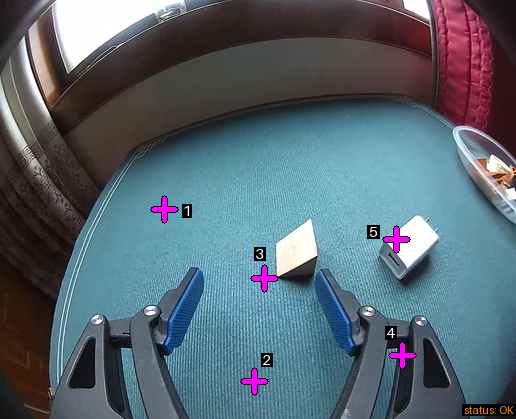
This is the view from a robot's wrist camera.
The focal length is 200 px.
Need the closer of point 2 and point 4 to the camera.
point 4

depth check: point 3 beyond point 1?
No

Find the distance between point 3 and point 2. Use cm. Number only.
8

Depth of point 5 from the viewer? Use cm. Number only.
11

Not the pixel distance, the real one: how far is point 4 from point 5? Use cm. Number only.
8

